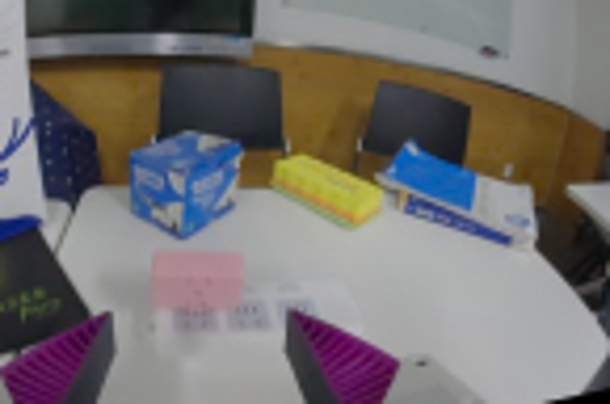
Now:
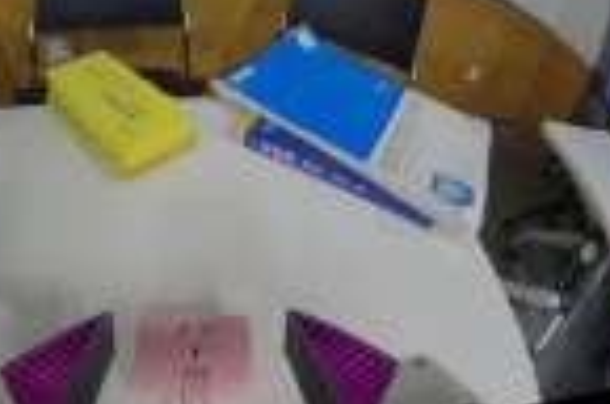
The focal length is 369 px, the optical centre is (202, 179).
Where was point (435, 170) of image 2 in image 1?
[505, 213]
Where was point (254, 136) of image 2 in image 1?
[408, 204]
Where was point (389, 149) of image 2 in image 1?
[479, 204]
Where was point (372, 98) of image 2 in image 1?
[460, 181]
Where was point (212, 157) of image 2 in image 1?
[388, 217]
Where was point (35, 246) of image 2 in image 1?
[316, 259]
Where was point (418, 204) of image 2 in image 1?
[501, 229]
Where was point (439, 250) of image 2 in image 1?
[516, 255]
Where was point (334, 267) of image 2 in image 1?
[470, 262]
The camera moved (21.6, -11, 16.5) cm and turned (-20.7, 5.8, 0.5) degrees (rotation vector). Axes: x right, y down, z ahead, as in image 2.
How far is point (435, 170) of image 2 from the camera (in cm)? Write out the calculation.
Same point in image 1: (505, 213)
Lens distortion: too large to triangulate
Estimated depth ≈ 32.1 cm
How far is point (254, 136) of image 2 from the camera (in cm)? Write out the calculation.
Same point in image 1: (408, 204)
Lens distortion: too large to triangulate
Estimated depth ≈ 34.9 cm
